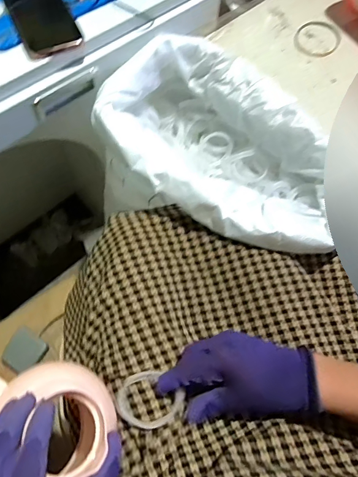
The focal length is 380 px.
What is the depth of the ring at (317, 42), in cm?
71.7
